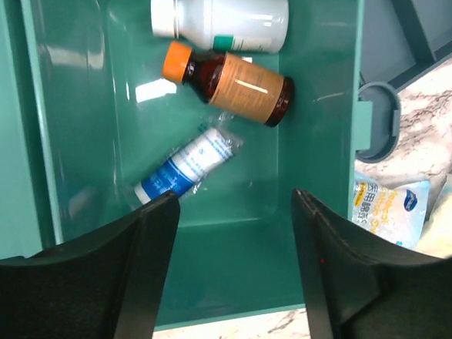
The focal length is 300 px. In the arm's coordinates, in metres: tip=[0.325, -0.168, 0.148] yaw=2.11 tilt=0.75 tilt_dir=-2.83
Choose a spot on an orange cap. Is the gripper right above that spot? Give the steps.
Orange cap: pixel (179, 54)
Going straight down, the gripper lands at: (213, 163)
Gap right in the image ≈ -0.025 m
Gap up in the image ≈ 0.083 m
Image right, in the arm's axes = (cos(yaw), sin(yaw)) = (cos(2.11), sin(2.11)) = (-0.513, 0.858)
Image up, in the arm's axes = (-sin(yaw), cos(yaw)) = (-0.858, -0.513)
Move = gap right × image right + gap up × image up = -0.025 × (-0.513, 0.858) + 0.083 × (-0.858, -0.513) = (-0.058, -0.064) m
Target = tip + move = (0.325, -0.168) + (-0.058, -0.064) = (0.267, -0.232) m
Distance to move = √((-0.058)² + (-0.064)²) = 0.086 m
Lined up (within 0.02 m)? 0.086 ≥ 0.02, so no
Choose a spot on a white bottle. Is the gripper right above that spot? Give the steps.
White bottle: pixel (219, 18)
Going straight down, the gripper lands at: (213, 163)
Gap right in the image ≈ 0.004 m
Gap up in the image ≈ 0.106 m
Image right, in the arm's axes = (cos(yaw), sin(yaw)) = (cos(2.11), sin(2.11)) = (-0.513, 0.858)
Image up, in the arm's axes = (-sin(yaw), cos(yaw)) = (-0.858, -0.513)
Move = gap right × image right + gap up × image up = 0.004 × (-0.513, 0.858) + 0.106 × (-0.858, -0.513) = (-0.093, -0.051) m
Target = tip + move = (0.325, -0.168) + (-0.093, -0.051) = (0.232, -0.219) m
Distance to move = √((-0.093)² + (-0.051)²) = 0.106 m
Lined up (within 0.02 m)? 0.106 ≥ 0.02, so no
